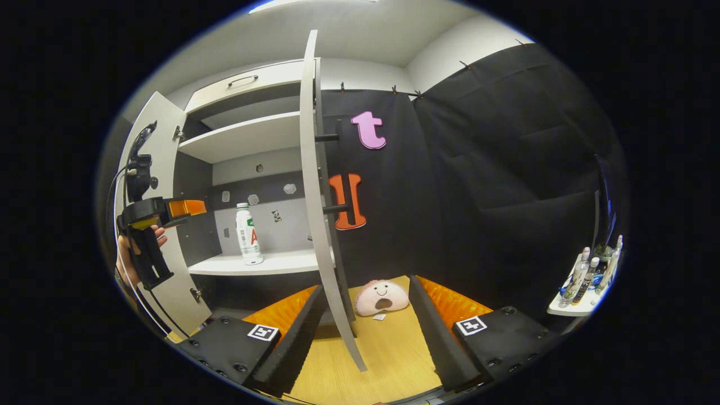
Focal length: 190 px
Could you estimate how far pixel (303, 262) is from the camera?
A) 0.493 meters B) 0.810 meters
A
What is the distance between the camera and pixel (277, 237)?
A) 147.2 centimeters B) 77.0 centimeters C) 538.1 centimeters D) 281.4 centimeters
B
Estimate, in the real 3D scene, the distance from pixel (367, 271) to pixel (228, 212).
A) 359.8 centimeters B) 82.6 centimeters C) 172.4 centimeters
B
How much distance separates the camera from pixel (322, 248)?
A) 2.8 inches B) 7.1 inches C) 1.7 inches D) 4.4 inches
B
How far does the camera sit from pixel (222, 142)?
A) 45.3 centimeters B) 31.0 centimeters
A
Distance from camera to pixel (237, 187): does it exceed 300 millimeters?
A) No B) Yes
B
